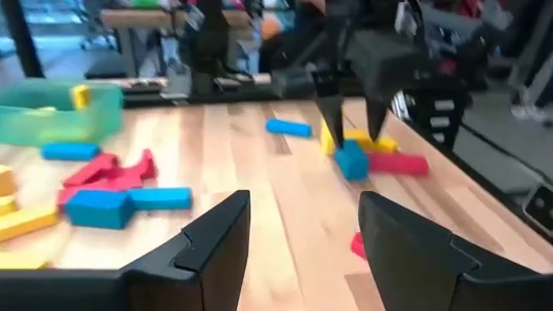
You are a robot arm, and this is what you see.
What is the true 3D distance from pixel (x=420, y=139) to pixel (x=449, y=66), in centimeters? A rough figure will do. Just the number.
33
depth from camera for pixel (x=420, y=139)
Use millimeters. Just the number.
556
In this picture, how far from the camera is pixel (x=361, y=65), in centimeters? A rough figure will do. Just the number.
31
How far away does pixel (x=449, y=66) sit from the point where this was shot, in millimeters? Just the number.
775
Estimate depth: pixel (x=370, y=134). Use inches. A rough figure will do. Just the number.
16
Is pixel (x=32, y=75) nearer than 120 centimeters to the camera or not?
no
